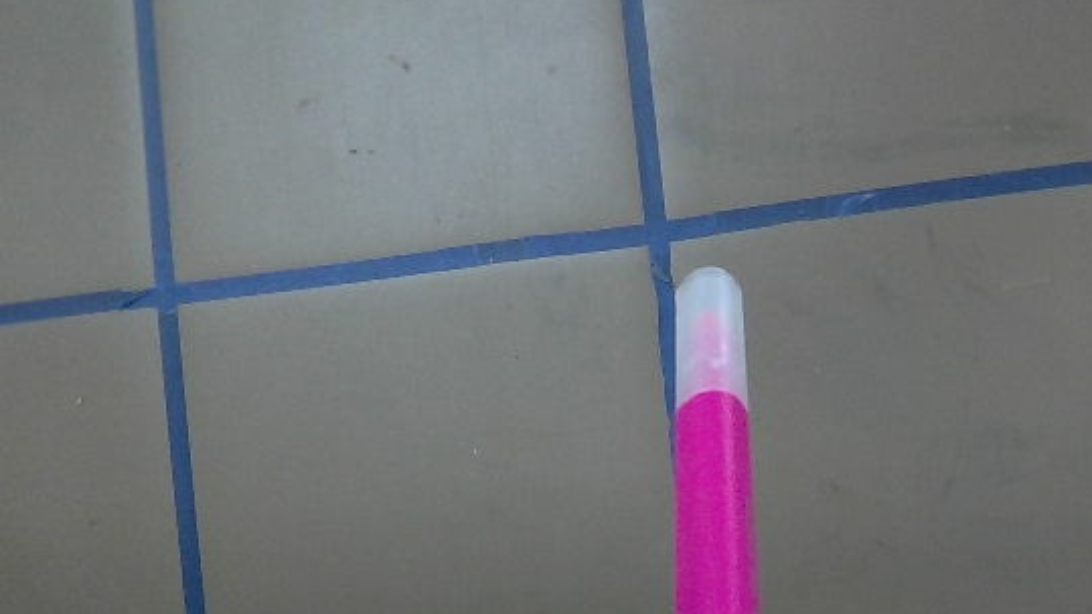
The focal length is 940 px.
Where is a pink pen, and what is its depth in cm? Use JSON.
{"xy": [718, 602], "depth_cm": 16.7}
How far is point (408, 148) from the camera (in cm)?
44.6
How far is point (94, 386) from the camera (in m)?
0.460
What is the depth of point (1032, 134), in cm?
41.5
